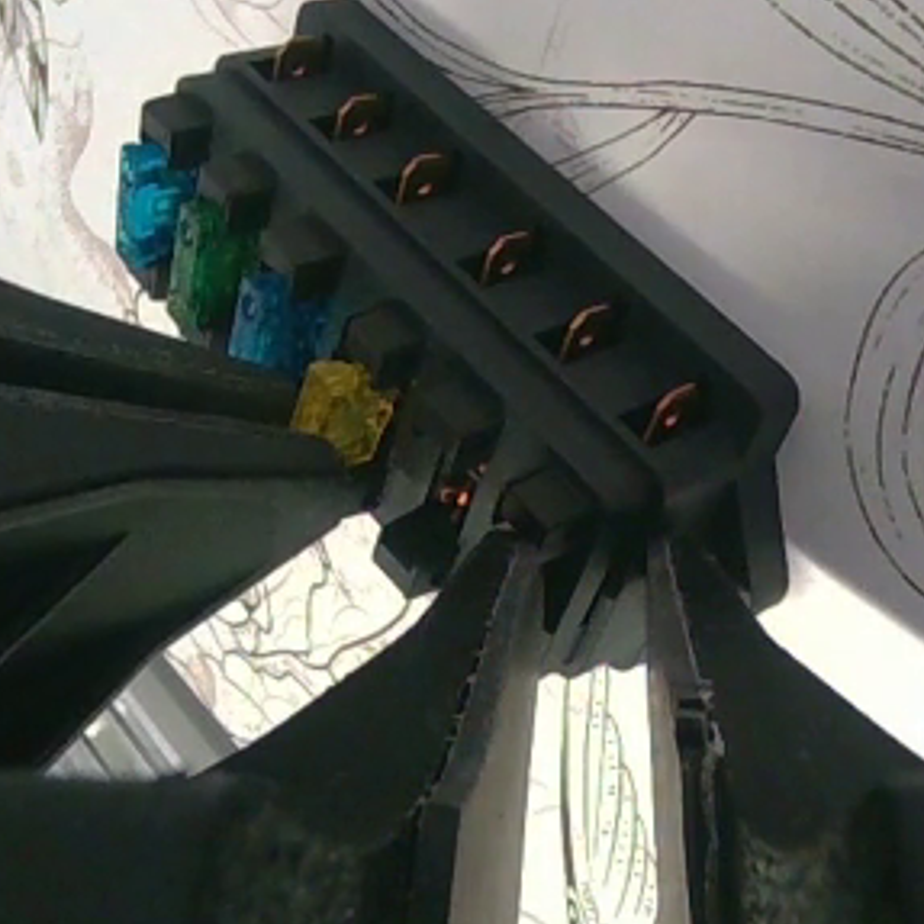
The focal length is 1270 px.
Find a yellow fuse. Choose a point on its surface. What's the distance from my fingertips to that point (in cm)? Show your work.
Where the fingertips would meet: at (560, 563), depth: about 14.9 cm
Yellow fuse: at (346, 410), depth: about 15.3 cm
Ahead = object depth - fingertip depth = 15.3 - 14.9 = 0.4 cm
Right of the fingertips: about -2.6 cm
Down from the fingertips: about -1.8 cm
Total distance = sqrt(ahead^2 + right^2 + down^2) = sqrt(0.4^2 + (-2.6)^2 + (-1.8)^2) = 3.2 cm
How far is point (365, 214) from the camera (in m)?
0.161
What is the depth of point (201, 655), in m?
0.296
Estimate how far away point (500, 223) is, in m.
0.163
